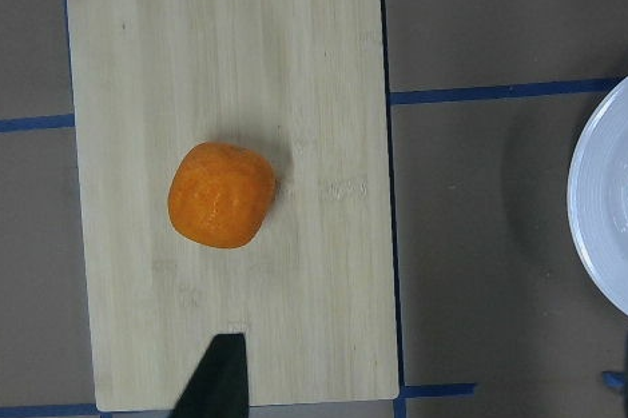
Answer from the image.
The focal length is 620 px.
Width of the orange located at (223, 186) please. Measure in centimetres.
The orange located at (223, 186): about 7.0 cm.
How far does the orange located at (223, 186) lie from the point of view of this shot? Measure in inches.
It's roughly 17.2 in from the lens.
